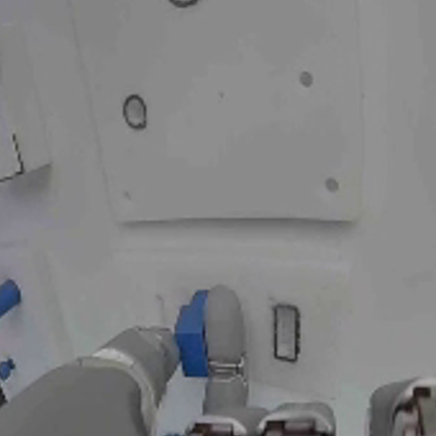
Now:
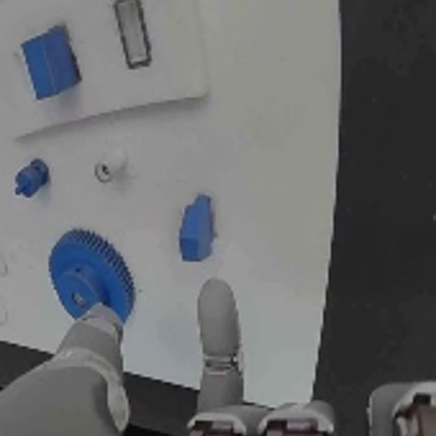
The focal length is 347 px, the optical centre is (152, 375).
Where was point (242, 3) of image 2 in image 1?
[381, 340]
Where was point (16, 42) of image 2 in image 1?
[162, 288]
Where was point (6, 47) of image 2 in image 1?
[149, 287]
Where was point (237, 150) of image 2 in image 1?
out of view
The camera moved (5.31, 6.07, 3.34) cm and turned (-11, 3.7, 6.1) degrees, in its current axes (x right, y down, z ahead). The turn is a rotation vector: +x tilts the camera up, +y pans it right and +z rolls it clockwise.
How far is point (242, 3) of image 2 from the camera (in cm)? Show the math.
Same point in image 1: (381, 340)
Lens distortion: too large to triangulate
Estimated depth ≈ 9.5 cm
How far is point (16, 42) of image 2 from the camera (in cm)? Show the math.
Same point in image 1: (162, 288)
Lens distortion: too large to triangulate
Estimated depth ≈ 12.8 cm
